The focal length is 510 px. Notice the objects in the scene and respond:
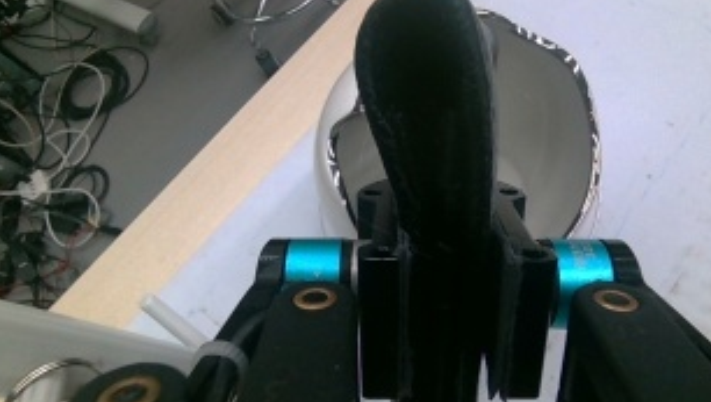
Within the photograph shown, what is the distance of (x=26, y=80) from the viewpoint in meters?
1.411

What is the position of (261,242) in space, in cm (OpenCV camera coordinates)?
(-6.0, 2.7, 33.2)

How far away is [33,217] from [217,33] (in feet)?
2.116

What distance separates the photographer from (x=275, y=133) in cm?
38.1

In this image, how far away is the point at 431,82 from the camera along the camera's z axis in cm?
8.1

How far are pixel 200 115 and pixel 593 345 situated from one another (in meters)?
1.295

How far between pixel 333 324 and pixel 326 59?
349mm

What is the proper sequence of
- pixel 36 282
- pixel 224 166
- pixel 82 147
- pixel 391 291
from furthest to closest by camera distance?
pixel 82 147 → pixel 36 282 → pixel 224 166 → pixel 391 291

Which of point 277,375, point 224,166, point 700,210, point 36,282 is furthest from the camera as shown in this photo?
point 36,282

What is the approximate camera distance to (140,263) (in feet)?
1.227

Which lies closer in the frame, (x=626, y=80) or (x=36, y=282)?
(x=626, y=80)

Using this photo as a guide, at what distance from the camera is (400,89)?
8.3 cm

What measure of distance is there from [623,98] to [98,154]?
51.26 inches

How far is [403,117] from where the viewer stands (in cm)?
8.4

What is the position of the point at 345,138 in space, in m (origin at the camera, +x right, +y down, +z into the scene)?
(-0.004, -0.026, 0.214)

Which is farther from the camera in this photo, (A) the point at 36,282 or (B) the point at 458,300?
(A) the point at 36,282

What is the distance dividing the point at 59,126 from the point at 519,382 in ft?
5.090

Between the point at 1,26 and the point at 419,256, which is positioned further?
the point at 1,26

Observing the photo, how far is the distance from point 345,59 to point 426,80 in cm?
31.7

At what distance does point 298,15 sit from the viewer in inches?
50.63

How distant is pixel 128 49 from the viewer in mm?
1441

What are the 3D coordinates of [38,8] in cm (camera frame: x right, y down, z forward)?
(-95.6, -58.3, 161.1)

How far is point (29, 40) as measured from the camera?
5.125 ft
